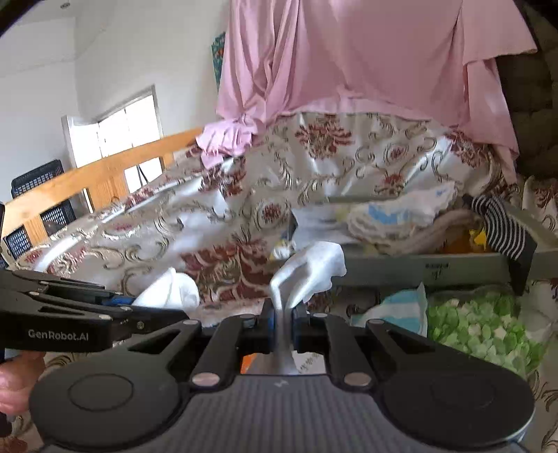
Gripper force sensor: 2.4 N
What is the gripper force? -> The gripper force is 2.4 N.
Tell me how far into the scene the spot at pixel column 408, row 257 sits, measured from the camera. In cm, please. -> The depth is 22.6 cm.
Estimate depth: the grey box at column 417, row 268. In cm, please. -> The grey box at column 417, row 268 sits about 22.5 cm away.
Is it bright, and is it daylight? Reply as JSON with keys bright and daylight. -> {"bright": true, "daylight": true}
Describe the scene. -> A black gripper holds a crumpled white tissue or cloth over a surface covered in floral fabric. Behind it are a grey bin of folded cloth items and something bright green in clear wrapping. A pink cloth hangs at the back, with a wooden rail and a window to the left.
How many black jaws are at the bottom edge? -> Two jaws.
